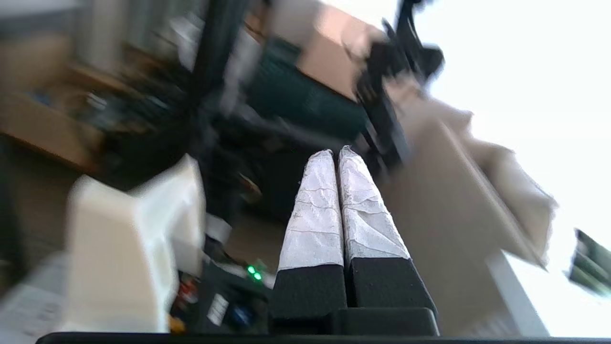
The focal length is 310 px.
How far does point (401,291) lie from the point of view of this shot, in cm? -> 7.1 cm
Compute the depth of point (375,235) in camera coordinates. [cm] -> 8.6 cm
How far back from the lens is point (323,231), in cm? -> 8.8 cm
Find which of point (318,278) and point (313,179) lies farther from the camera. -> point (313,179)
How far back from the lens is point (321,230), in cm? -> 8.8 cm
From where this photo was taken, how far away is point (320,191), in cm? -> 10.3 cm
If you measured straight from point (401,291) to point (321,230) with a ruler, what would you get, in cm? -> 2.7 cm
